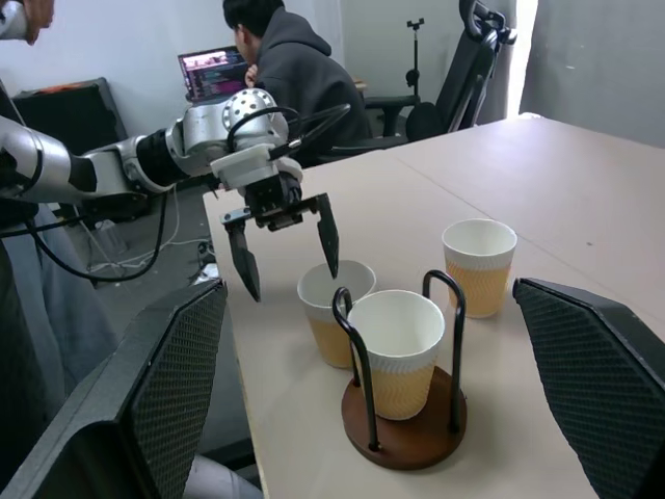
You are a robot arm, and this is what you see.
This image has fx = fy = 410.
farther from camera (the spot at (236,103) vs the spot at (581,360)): The spot at (236,103).
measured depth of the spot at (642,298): 41 centimetres.
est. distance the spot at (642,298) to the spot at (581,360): 43 centimetres.
